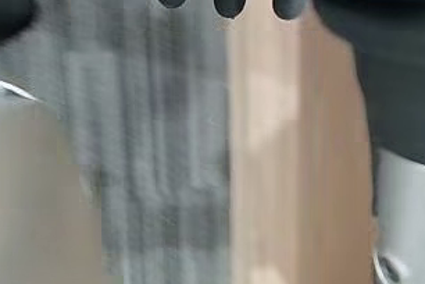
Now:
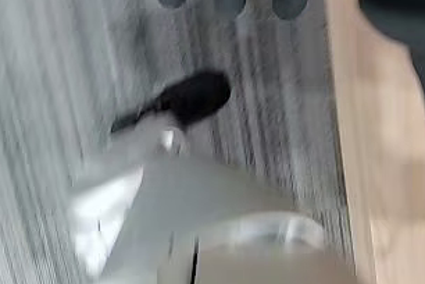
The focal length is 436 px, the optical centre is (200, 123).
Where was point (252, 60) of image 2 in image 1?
[156, 38]
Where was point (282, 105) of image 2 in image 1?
[183, 85]
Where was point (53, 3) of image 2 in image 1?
out of view
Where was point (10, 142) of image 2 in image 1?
out of view
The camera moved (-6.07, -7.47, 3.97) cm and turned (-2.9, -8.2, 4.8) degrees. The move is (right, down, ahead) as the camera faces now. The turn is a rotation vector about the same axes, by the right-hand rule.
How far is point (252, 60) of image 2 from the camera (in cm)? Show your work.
Same point in image 1: (156, 38)
Lens distortion: small
Without the rotation = (156, 38) rotated by (2.9, 8.2, -4.8) degrees = (210, 17)
Parallax in y = 17 - 60 = -43 px
Pixels from centre = 17 - 123 = -106 px
Depth = (focal length * move down - pixels from centre * move ahead) / parallax = (436 * (-7.47) - (-106) * 3.97) / (-43) = (-3256.92 - (-420.82)) / (-43) = -2836.1 / (-43) = 66.0 cm
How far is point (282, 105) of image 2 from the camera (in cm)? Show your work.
Same point in image 1: (183, 85)
Lens distortion: small
Without the rotation = (183, 85) rotated by (2.9, 8.2, -4.8) degrees = (241, 61)
Parallax in y = 61 - 105 = -44 px
Pixels from centre = 61 - 123 = -62 px
Depth = (focal length * move down - pixels from centre * move ahead) / parallax = (436 * (-7.47) - (-62) * 3.97) / (-44) = (-3256.92 - (-246.14)) / (-44) = -3010.78 / (-44) = 68.4 cm
